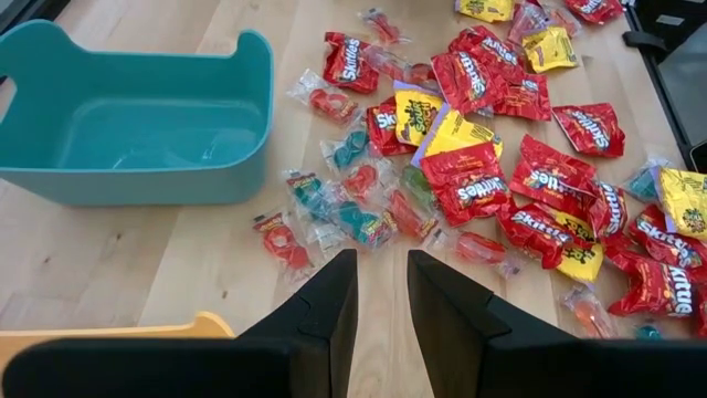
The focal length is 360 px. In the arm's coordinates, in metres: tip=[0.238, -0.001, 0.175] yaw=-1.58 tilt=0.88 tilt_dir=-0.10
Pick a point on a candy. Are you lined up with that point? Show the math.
Candy: at (462, 171)
Where the gripper would land if lowered vertically: (342, 351)
Offset right in the picture ~ 0.108 m
Offset up in the picture ~ 0.157 m
Picture right, in the arm's axes = (cos(yaw), sin(yaw)) = (cos(-1.58), sin(-1.58)) = (-0.009, -1.000)
Picture up, in the arm's axes = (-sin(yaw), cos(yaw)) = (1.000, -0.009)
Move = offset right * picture right + offset up * picture up = 0.108 * (-0.009, -1.000) + 0.157 * (1.000, -0.009) = (0.156, -0.109) m
Goal = tip + move = (0.238, -0.001) + (0.156, -0.109) = (0.394, -0.110) m
Length of the move = sqrt(0.156**2 + (-0.109)**2) = 0.190 m
Lined up (within 0.02 m)? 0.190 >= 0.02, so no
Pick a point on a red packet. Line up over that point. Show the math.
Red packet: at (588, 122)
Where the gripper would land if lowered vertically: (342, 351)
Offset right in the picture ~ 0.266 m
Offset up in the picture ~ 0.238 m
Picture right, in the arm's axes = (cos(yaw), sin(yaw)) = (cos(-1.58), sin(-1.58)) = (-0.009, -1.000)
Picture up, in the arm's axes = (-sin(yaw), cos(yaw)) = (1.000, -0.009)
Move = offset right * picture right + offset up * picture up = 0.266 * (-0.009, -1.000) + 0.238 * (1.000, -0.009) = (0.236, -0.268) m
Goal = tip + move = (0.238, -0.001) + (0.236, -0.268) = (0.474, -0.269) m
Length of the move = sqrt(0.236**2 + (-0.268)**2) = 0.357 m
Already lined up (within 0.02 m)? 0.357 >= 0.02, so no
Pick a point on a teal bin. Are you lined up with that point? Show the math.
Teal bin: at (136, 128)
Where the gripper would land if lowered vertically: (342, 351)
Offset right in the picture ~ -0.202 m
Offset up in the picture ~ 0.191 m
Picture right, in the arm's axes = (cos(yaw), sin(yaw)) = (cos(-1.58), sin(-1.58)) = (-0.009, -1.000)
Picture up, in the arm's axes = (-sin(yaw), cos(yaw)) = (1.000, -0.009)
Move = offset right * picture right + offset up * picture up = -0.202 * (-0.009, -1.000) + 0.191 * (1.000, -0.009) = (0.193, 0.200) m
Goal = tip + move = (0.238, -0.001) + (0.193, 0.200) = (0.431, 0.199) m
Length of the move = sqrt(0.193**2 + 0.200**2) = 0.278 m
Lined up (within 0.02 m)? 0.278 >= 0.02, so no
